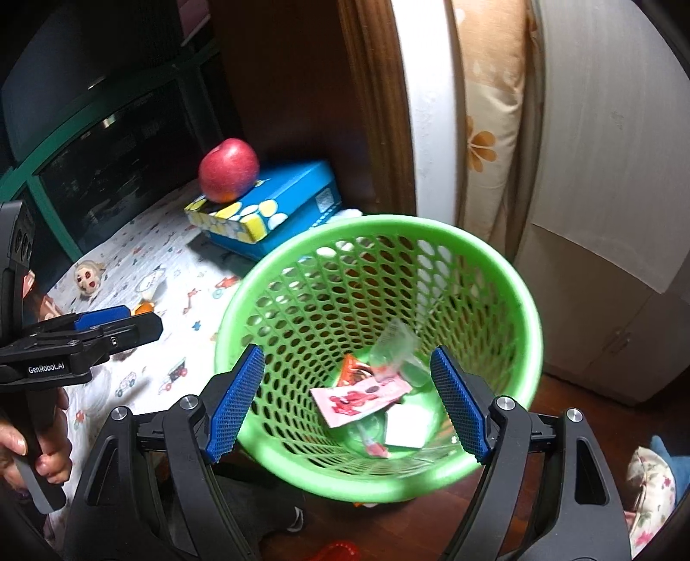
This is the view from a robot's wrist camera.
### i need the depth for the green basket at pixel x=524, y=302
7.1 in

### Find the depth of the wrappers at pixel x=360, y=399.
12.9 in

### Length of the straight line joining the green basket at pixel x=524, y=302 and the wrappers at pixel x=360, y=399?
9.5 in

